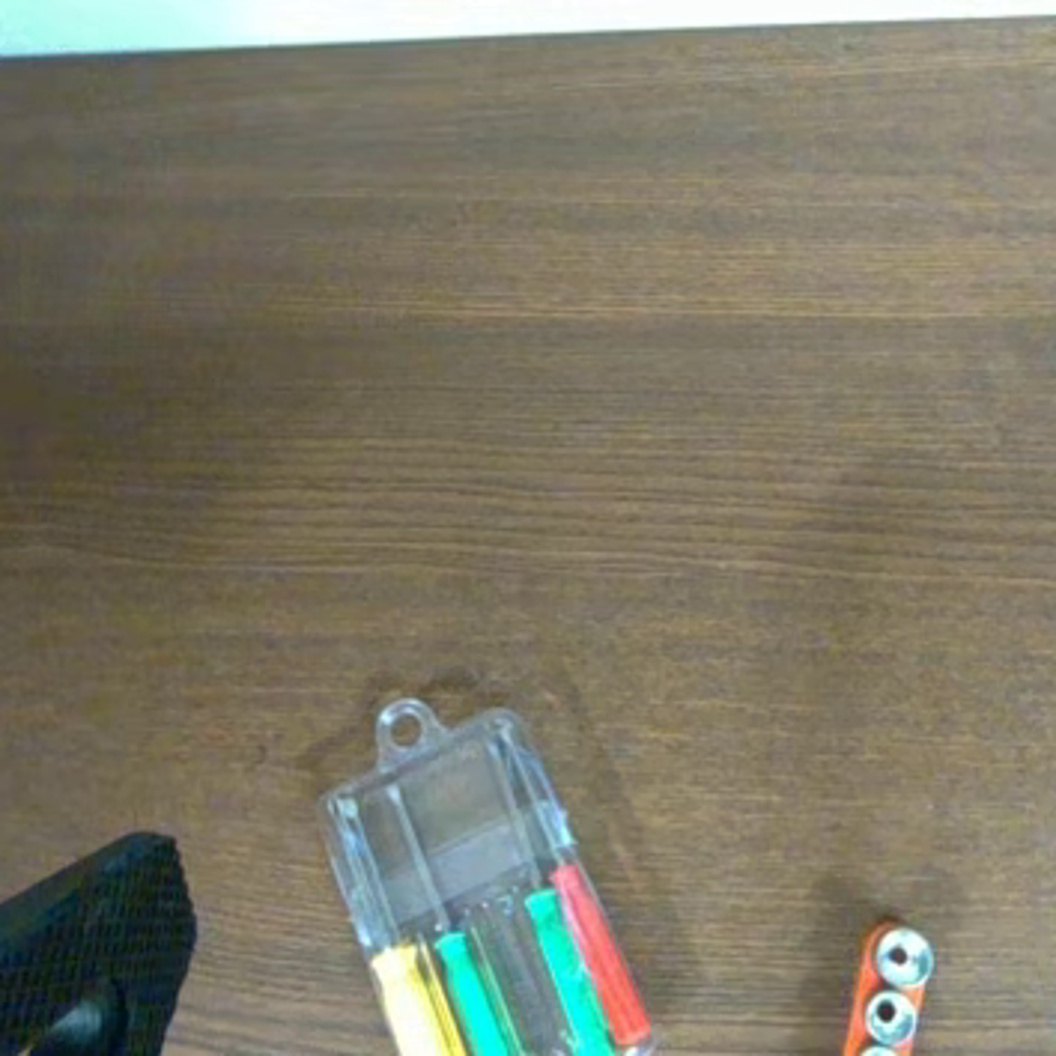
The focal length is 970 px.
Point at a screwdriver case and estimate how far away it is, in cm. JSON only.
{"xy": [502, 973], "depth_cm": 29.8}
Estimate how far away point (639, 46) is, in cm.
42.6
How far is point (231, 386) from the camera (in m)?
0.387
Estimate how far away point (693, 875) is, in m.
0.309
